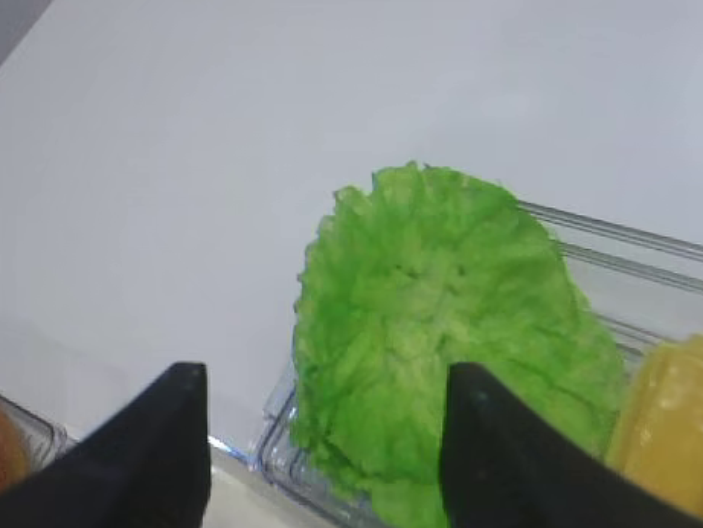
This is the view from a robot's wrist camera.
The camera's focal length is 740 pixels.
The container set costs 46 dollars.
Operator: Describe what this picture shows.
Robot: A frilly green leaf that looks like lettuce sits in a clear container on a pale surface, with dark gripper fingers in the foreground and a yellow object at the right edge.
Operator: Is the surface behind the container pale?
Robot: Yes, the surface behind the container is pale.
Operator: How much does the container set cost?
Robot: The container set costs 46 dollars.
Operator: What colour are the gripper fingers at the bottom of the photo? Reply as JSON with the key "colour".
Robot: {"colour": "black"}
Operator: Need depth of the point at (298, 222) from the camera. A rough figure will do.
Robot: 16 in, roughly.
